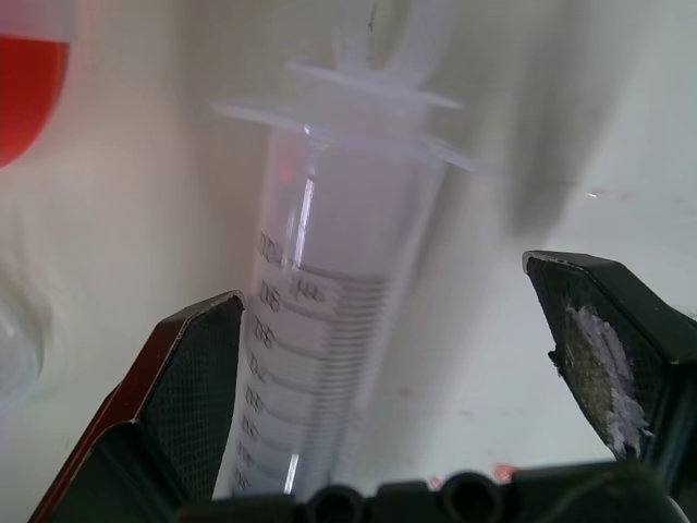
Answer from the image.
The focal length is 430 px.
**depth of the spot at pixel (134, 453)
Use metres. No need to be exact.**
~0.06m.

**What's the camera's distance to the spot at pixel (290, 390), in metres? No need to be exact.**
~0.10m.

**Find the distance between the spot at pixel (295, 197) and the camera. Use metres. No need to be exact.**
~0.09m.

